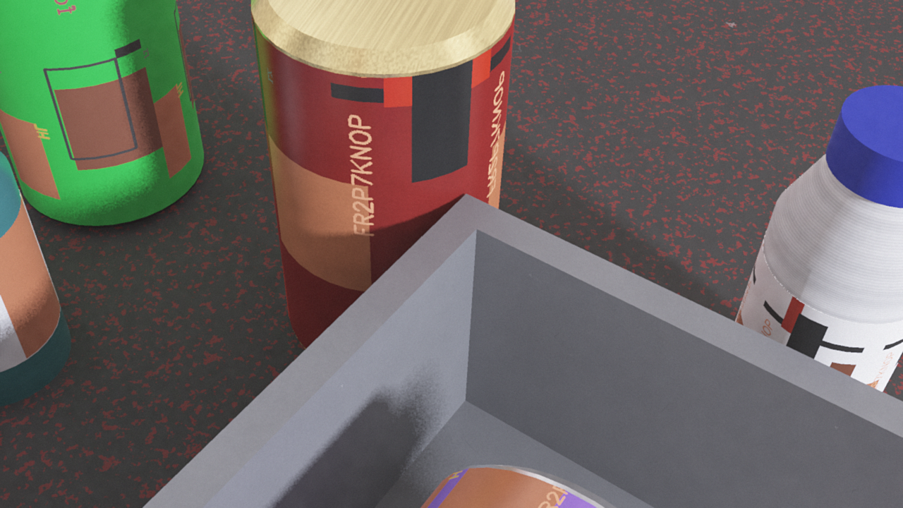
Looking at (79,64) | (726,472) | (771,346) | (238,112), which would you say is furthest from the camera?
(238,112)

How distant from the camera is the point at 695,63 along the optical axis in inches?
17.61

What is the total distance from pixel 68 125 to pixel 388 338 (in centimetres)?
14.9

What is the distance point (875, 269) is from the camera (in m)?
0.244

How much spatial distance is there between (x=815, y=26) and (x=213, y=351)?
314 mm

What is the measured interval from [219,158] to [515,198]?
11.4 centimetres

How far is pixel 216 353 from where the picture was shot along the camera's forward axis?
1.069 ft

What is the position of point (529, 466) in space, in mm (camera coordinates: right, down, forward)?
(22, 61, 296)

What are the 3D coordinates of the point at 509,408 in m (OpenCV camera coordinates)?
(0.017, 0.045, 0.300)

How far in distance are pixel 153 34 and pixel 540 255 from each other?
15.2 cm

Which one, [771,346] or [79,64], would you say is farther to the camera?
[79,64]

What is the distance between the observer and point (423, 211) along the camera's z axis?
26.7 cm

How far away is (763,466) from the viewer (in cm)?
25.0

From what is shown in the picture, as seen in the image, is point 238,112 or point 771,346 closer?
point 771,346

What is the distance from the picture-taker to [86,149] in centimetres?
33.4

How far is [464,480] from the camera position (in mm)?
219

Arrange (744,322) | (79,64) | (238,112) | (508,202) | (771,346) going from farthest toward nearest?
(238,112) → (508,202) → (79,64) → (744,322) → (771,346)

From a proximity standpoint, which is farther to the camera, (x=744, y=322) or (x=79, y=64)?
(x=79, y=64)

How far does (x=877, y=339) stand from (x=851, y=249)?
0.029m

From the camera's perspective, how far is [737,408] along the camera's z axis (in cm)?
24.3

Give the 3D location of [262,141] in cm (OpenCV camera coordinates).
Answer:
(-7.4, -4.4, 40.1)

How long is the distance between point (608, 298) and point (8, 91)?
201 mm

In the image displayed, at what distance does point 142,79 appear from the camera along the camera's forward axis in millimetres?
328
